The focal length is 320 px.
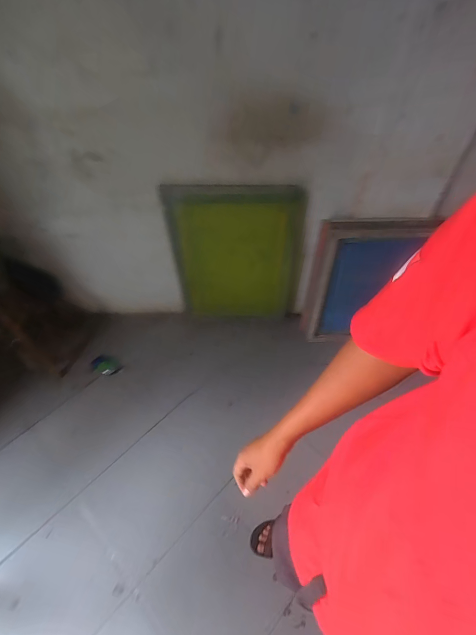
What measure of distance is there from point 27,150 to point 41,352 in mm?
845

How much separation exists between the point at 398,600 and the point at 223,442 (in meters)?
1.241

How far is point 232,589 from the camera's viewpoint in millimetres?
1057

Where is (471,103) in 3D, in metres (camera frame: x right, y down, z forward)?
(0.703, -0.646, 0.953)

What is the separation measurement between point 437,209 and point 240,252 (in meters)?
0.799

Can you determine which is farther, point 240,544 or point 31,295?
point 31,295

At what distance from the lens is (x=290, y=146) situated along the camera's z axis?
1.167 meters

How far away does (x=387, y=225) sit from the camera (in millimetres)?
1212

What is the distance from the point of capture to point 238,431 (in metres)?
1.422

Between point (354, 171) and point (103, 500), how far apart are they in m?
1.584

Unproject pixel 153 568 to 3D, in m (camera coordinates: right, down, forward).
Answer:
(-0.288, 0.858, 1.081)

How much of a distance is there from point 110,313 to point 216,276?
60.7 centimetres

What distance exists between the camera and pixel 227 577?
42.35 inches

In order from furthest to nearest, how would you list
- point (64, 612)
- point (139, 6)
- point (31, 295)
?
point (31, 295) → point (64, 612) → point (139, 6)

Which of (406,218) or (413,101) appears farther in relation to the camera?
(406,218)

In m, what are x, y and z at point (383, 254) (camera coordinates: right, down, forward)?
(0.589, -0.254, 1.280)

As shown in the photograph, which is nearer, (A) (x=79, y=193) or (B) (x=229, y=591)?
(B) (x=229, y=591)

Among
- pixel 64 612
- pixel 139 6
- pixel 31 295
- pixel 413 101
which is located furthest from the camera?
pixel 31 295

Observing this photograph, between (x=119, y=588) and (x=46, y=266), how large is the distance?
1.294 meters

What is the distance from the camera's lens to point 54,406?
143.2cm

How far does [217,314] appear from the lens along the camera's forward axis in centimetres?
168.2

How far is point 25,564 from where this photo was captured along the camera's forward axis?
1115 millimetres

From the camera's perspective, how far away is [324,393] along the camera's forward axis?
44.6 centimetres
